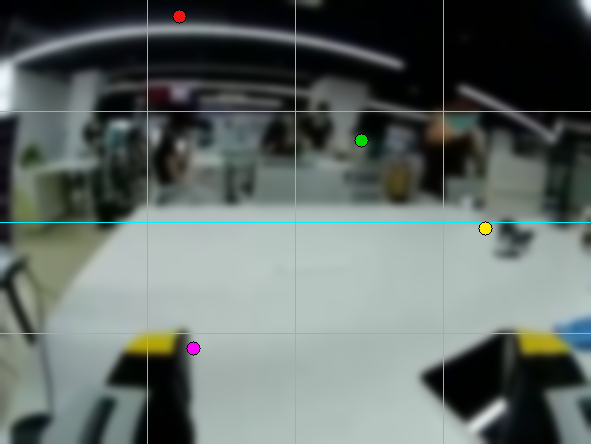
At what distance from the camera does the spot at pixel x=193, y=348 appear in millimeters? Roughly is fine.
381mm

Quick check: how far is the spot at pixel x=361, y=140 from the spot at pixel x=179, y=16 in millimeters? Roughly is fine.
3270mm

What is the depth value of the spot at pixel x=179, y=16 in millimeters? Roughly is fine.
2526mm

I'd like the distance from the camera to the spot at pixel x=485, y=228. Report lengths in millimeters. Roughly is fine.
1079mm

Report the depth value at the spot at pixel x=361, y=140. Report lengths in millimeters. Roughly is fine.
3982mm

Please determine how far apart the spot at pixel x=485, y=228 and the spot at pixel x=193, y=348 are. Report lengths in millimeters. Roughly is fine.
1288mm

